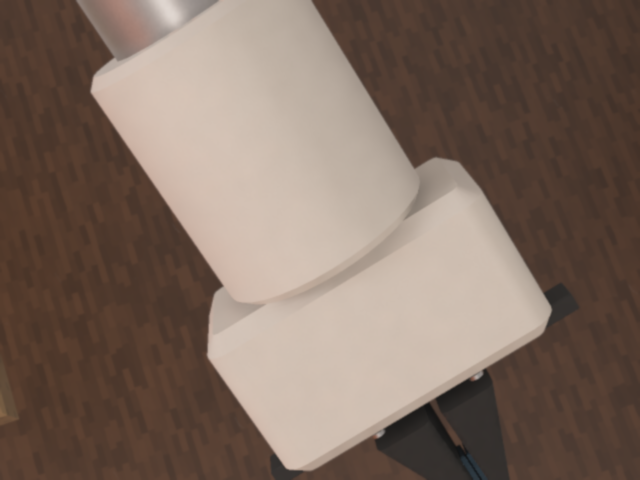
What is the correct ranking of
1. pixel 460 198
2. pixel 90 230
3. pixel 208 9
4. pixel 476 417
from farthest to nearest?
1. pixel 90 230
2. pixel 476 417
3. pixel 460 198
4. pixel 208 9

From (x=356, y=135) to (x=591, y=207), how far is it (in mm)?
1218

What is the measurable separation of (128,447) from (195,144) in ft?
3.831

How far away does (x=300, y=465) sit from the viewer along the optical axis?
0.355m

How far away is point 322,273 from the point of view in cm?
32.9

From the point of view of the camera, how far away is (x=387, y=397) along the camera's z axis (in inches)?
13.78

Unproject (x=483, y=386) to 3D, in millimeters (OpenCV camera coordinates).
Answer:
(49, 44, 359)

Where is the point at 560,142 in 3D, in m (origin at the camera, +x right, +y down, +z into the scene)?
(0.305, -0.124, 1.522)

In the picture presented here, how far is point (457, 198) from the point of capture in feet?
1.107

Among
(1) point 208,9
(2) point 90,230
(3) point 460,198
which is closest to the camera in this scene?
(1) point 208,9

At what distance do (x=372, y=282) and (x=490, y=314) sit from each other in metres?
0.036

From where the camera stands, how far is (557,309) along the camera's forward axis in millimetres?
367

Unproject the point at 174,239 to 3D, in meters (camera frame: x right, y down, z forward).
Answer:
(-0.181, -0.001, 1.495)

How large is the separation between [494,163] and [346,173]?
121.1 centimetres

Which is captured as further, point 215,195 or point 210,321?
point 210,321

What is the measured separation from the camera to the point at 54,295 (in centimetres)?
148.0

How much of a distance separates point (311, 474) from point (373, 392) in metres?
1.106

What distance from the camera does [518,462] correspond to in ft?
4.697

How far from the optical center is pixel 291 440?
1.154 feet

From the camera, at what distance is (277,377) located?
0.346 meters

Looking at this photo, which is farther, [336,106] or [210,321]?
[210,321]

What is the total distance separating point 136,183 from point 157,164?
3.929 ft
